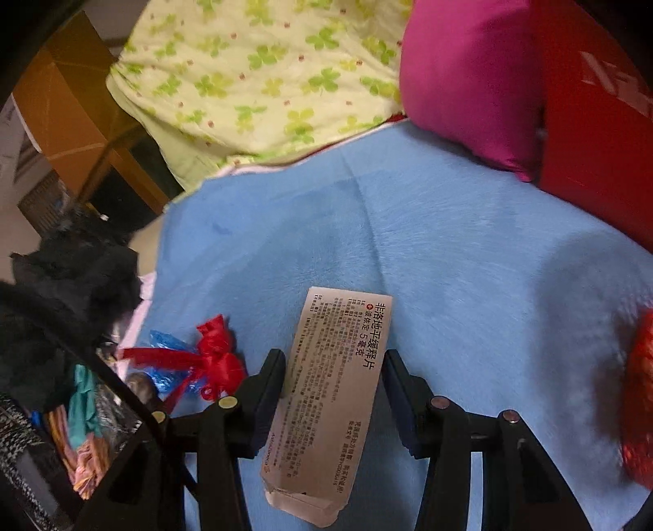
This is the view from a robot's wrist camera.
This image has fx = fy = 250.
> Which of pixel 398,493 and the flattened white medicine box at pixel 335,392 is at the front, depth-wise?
flattened white medicine box at pixel 335,392
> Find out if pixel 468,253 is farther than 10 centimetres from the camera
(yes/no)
Yes
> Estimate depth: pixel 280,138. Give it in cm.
60.2
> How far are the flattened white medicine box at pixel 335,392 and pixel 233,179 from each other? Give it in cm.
56.2
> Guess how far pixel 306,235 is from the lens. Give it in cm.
33.4
